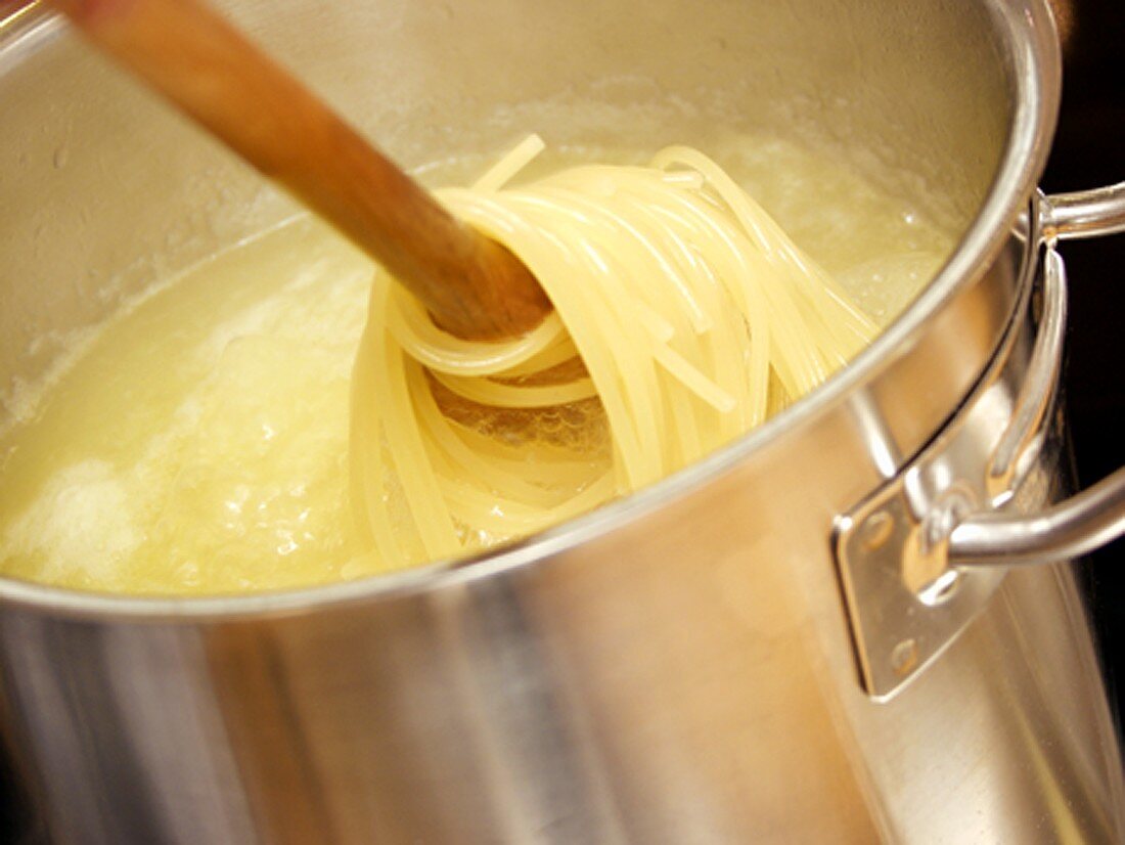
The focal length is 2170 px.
The camera depth at the twisted pasta bundle is 420 mm.
